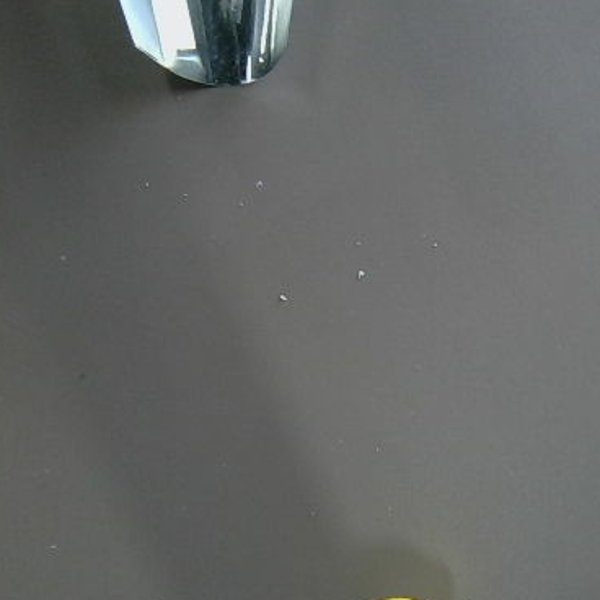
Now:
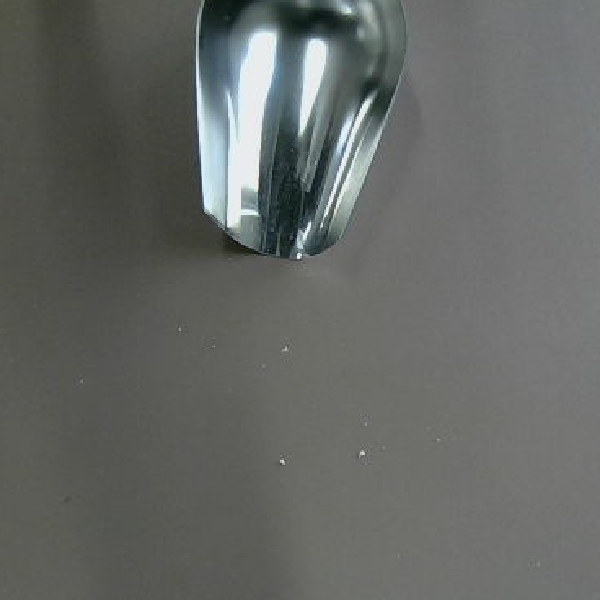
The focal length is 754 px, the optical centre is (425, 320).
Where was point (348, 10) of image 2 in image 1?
out of view
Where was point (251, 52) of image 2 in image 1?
out of view
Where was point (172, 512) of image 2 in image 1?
[186, 368]
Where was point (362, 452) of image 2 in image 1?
[361, 272]
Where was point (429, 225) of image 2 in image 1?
[380, 17]
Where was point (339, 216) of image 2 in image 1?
[281, 24]
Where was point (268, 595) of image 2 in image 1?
[299, 428]
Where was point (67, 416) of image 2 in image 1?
[59, 294]
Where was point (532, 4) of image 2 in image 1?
out of view
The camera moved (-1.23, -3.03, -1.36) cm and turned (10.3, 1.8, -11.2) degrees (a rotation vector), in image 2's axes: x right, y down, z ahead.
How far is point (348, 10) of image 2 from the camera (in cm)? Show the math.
In image 1: out of view, so can't triangulate
Depth by eye ≈ 35.7 cm
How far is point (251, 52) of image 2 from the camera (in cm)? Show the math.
In image 1: out of view, so can't triangulate
Depth by eye ≈ 35.4 cm
